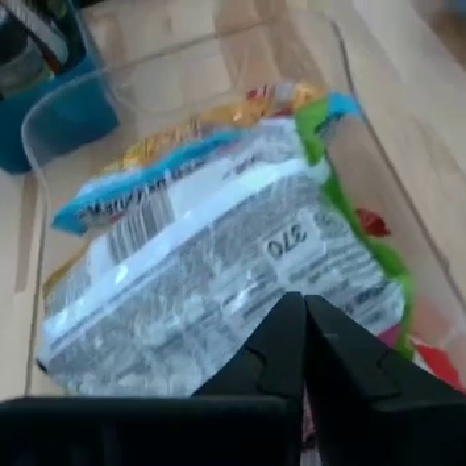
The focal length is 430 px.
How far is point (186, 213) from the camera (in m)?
0.149
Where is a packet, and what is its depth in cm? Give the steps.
Location: (257, 238)
Endpoints: (42, 364), (351, 212)
Size in pixels = sqrt((351 - 42)^2 + (364 - 212)^2) = 344 px
Real size ≈ 12.1 cm
Distance = focal length * real size / size in pixels = 430 * 12.1 / 344 = 15.1 cm
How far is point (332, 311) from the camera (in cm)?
9.1
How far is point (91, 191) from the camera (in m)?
0.188
